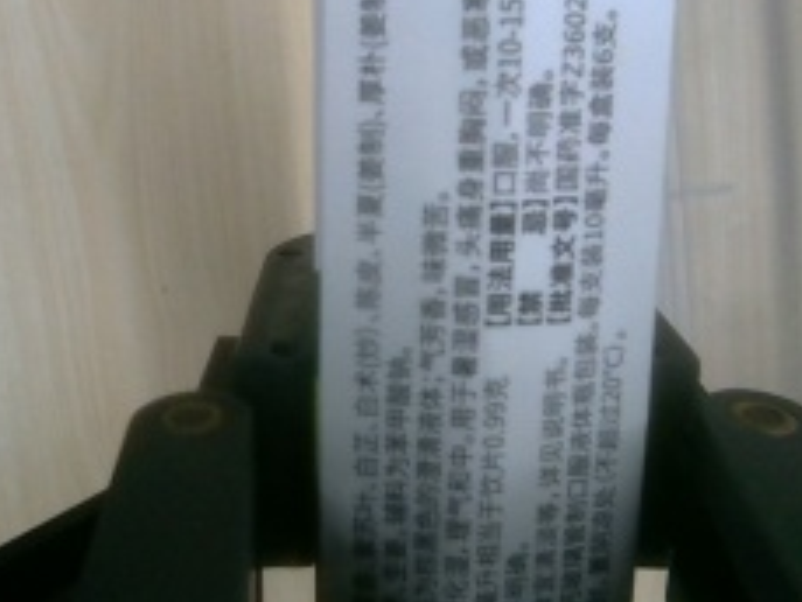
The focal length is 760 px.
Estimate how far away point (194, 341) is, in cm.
27.2
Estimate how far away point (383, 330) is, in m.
0.070
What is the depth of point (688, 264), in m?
0.283
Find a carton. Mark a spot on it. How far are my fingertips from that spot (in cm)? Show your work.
Where the fingertips would meet: at (419, 285), depth ≈ 11.2 cm
Carton: at (495, 173), depth ≈ 6.7 cm
Forward = object depth − fingertip depth = 6.7 − 11.2 = -4.5 cm
Right of the fingertips ≈ 0.3 cm
Down from the fingertips ≈ -1.2 cm
Distance = √(forward² + right² + down²) = √((-4.5)² + 0.3² + (-1.2)²) = 4.7 cm
